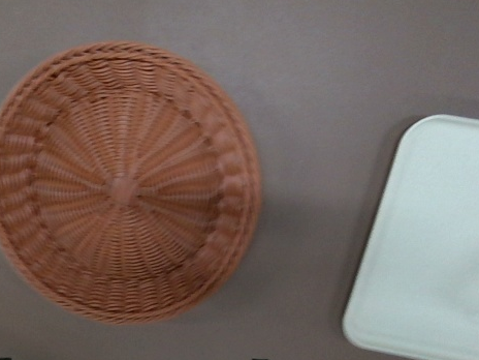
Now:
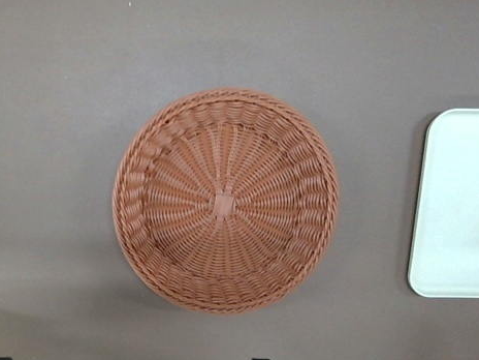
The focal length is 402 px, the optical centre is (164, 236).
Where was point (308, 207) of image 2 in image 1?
[225, 212]
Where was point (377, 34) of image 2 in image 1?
out of view
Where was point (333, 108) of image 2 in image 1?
[282, 89]
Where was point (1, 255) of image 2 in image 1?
out of view
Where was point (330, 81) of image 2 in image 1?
[283, 52]
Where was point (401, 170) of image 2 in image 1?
[357, 184]
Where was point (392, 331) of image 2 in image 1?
out of view
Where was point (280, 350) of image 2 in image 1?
out of view
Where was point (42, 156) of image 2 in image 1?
out of view
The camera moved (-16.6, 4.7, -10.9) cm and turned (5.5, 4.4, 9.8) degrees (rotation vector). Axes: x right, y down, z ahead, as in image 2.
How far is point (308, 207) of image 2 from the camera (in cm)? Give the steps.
Match in image 1: (225, 212)
Lens distortion: small
Without the rotation = (225, 212) rotated by (-5.5, -4.4, -9.8) degrees = (192, 243)
Disparity in x = 192 - 308 = -116 px
Pixels from centre = 192 - 164 = 28 px
Depth = (focal length * move right - pixels from centre * move ahead) / disparity = (402 * (-16.6) - 28 * (-10.9)) / (-116) = (-6673.2 - (-305.2)) / (-116) = -6368 / (-116) = 54.9 cm
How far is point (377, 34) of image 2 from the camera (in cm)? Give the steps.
Match in image 1: out of view, so can't triangulate
Estimated depth ≈ 52.7 cm
